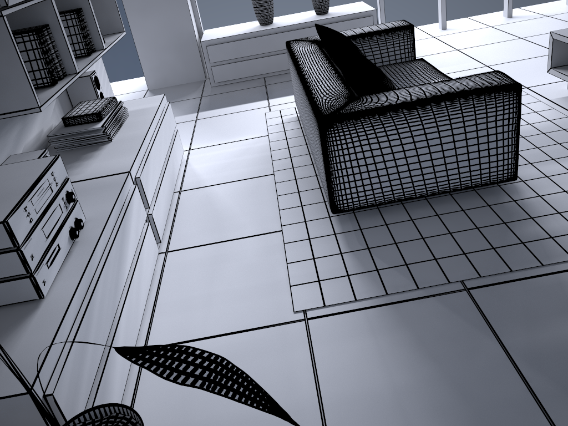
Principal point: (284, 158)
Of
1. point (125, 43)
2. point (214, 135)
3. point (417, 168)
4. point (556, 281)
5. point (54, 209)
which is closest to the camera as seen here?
point (54, 209)

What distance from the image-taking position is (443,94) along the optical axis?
2.08 meters

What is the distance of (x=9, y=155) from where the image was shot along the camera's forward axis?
7.33 ft

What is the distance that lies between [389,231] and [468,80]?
77 centimetres

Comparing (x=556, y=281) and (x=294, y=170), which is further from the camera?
(x=294, y=170)

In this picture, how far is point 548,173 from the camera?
2404mm

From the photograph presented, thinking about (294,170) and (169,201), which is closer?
(169,201)

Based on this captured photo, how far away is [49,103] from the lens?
82.4 inches

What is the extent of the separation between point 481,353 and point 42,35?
2.23 m

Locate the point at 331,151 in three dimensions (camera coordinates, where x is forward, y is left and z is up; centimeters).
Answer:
(213, -21, 3)

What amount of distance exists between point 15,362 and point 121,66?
1557cm

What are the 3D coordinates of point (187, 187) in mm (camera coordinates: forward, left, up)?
(2920, 578, -171)

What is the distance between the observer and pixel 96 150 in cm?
244

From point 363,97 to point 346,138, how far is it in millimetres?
233

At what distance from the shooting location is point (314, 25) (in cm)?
459

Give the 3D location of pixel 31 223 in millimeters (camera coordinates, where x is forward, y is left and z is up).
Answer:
(1415, 731, -189)

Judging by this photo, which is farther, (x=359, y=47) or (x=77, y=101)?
(x=359, y=47)

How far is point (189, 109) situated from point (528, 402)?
135 inches

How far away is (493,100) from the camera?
6.85 ft

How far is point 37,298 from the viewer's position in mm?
1410

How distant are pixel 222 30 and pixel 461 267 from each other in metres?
3.70

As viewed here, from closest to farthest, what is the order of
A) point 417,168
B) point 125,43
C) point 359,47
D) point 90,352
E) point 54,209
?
point 90,352
point 54,209
point 417,168
point 359,47
point 125,43

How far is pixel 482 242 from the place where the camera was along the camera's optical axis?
2025mm
